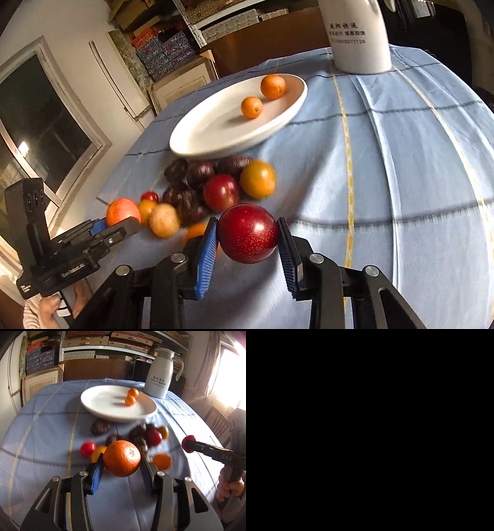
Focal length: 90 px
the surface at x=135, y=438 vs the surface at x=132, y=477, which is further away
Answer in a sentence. When the surface at x=135, y=438 and the surface at x=132, y=477 are compared by camera distance, the farther is the surface at x=135, y=438.
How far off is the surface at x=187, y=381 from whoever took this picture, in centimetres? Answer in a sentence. The surface at x=187, y=381 sits 113.4 centimetres from the camera.
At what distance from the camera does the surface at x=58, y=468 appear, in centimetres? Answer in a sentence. The scene depth at the surface at x=58, y=468 is 13.5 centimetres.
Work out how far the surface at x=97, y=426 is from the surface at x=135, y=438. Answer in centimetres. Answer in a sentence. Between the surface at x=97, y=426 and the surface at x=135, y=438, the distance is 8.7 centimetres.
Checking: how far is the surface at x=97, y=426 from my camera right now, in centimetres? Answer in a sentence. Measured from the camera, the surface at x=97, y=426 is 20.2 centimetres away.
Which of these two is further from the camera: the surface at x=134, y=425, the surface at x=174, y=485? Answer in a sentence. Of the surface at x=134, y=425 and the surface at x=174, y=485, the more remote from the camera is the surface at x=134, y=425.
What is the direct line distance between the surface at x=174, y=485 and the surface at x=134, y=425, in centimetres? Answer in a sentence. Between the surface at x=174, y=485 and the surface at x=134, y=425, the distance is 20.6 centimetres.
